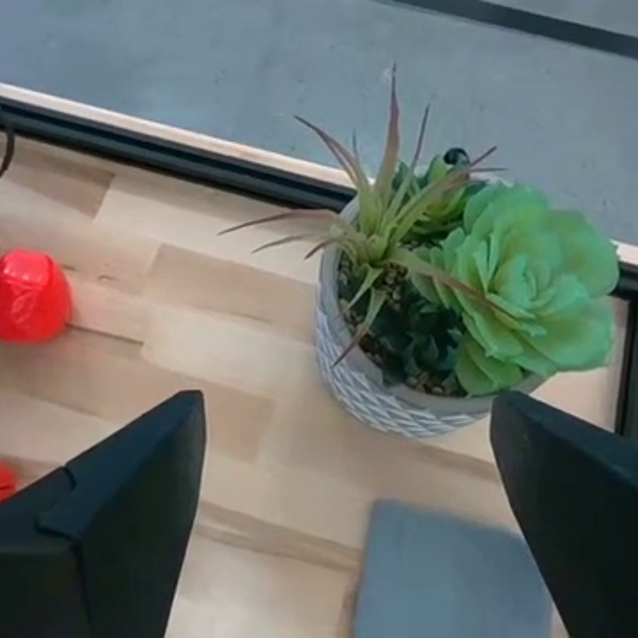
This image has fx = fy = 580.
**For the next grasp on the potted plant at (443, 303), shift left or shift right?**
right

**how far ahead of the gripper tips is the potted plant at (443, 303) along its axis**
0.139 m

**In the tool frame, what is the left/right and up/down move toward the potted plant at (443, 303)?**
0.047 m right, 0.027 m down

